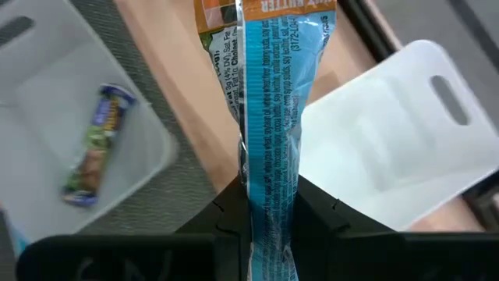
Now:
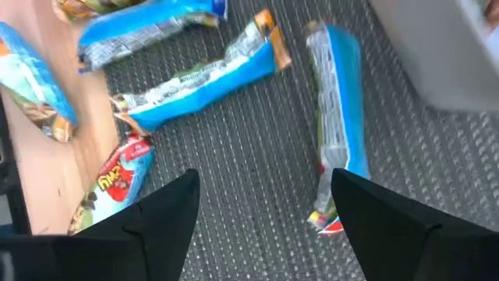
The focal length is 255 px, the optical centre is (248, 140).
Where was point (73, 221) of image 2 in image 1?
out of view
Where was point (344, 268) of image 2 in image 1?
out of view
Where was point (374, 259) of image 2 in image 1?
on the gripper
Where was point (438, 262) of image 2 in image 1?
on the gripper
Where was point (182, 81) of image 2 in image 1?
out of view
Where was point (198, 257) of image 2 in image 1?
out of view
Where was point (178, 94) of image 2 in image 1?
out of view
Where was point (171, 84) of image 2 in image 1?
out of view
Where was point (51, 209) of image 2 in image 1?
out of view
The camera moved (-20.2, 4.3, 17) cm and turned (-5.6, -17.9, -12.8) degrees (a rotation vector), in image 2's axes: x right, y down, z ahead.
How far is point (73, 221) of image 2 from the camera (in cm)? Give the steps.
Same point in image 1: out of view, so can't triangulate
Depth by eye ≈ 20.0 cm
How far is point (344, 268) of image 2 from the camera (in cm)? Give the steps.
Same point in image 1: out of view, so can't triangulate
Depth by eye ≈ 17.1 cm
